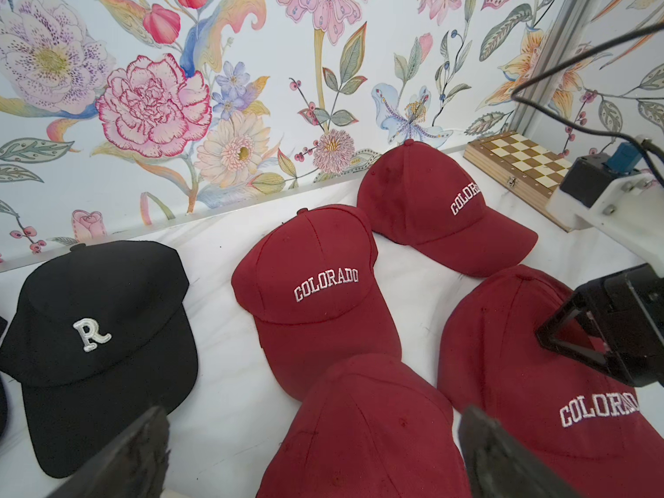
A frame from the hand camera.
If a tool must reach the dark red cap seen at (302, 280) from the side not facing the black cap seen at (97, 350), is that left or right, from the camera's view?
Right

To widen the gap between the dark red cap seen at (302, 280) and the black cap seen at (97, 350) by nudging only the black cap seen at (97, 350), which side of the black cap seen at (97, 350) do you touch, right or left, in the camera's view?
Right

